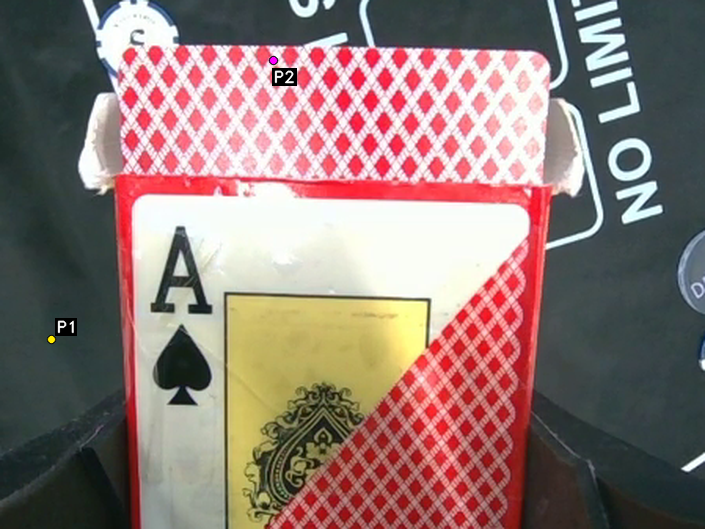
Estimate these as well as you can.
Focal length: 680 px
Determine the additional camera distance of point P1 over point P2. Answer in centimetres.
25.1 cm
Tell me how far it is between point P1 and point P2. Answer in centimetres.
29.9 cm
